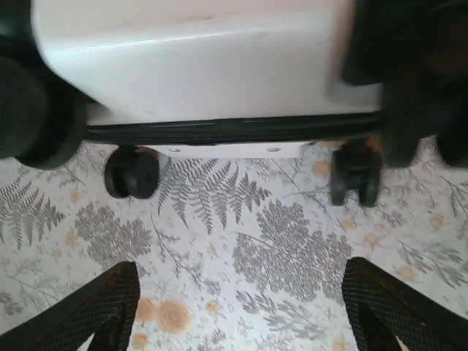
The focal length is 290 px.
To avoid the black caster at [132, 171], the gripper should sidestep right.
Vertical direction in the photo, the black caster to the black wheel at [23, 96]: up.
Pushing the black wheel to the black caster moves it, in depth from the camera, farther
